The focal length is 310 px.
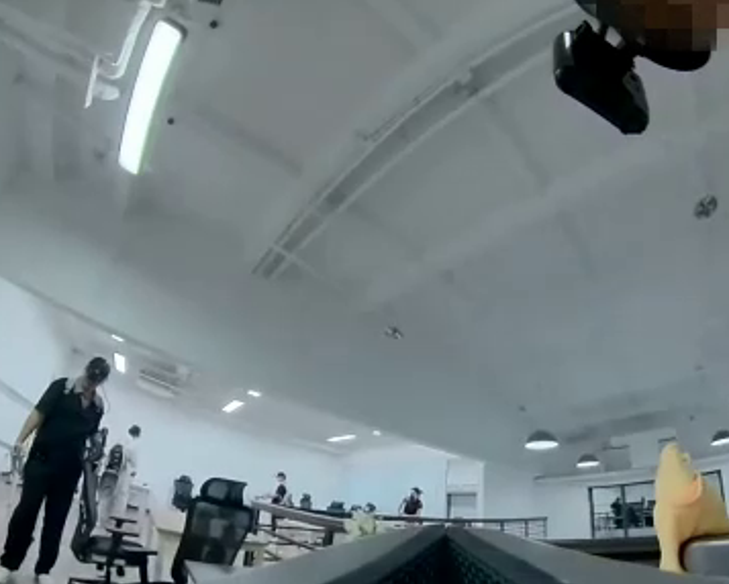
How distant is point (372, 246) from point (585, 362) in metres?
3.830

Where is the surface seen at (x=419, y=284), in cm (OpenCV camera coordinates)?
(64.3, -9.6, 367.6)

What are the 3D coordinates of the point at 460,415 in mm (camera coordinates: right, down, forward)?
(1587, 2083, 4749)

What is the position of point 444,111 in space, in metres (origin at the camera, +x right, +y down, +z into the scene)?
(0.483, -1.276, 2.048)

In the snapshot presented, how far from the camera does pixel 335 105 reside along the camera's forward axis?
7.302ft

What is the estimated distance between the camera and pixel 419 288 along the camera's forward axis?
12.334 feet

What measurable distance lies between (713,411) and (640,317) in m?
4.097

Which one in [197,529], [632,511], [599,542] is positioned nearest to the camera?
[599,542]

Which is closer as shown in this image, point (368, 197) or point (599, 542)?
point (599, 542)

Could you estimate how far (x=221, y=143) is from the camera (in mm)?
2585

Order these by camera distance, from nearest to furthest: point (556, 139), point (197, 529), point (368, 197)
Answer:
point (197, 529) < point (556, 139) < point (368, 197)

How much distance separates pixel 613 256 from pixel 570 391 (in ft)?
11.046

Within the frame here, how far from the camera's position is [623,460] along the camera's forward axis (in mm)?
4041

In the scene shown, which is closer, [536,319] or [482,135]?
[482,135]

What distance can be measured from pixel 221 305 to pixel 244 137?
1681 mm

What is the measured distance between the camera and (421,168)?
254.6 cm

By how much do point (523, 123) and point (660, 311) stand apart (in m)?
3.132

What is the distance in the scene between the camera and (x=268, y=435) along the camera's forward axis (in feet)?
20.102

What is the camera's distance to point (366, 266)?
361.2 centimetres

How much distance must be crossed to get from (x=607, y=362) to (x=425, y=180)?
412.3 centimetres

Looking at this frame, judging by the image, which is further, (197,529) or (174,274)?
(174,274)

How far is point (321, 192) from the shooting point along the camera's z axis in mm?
2653

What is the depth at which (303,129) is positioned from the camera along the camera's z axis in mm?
2417
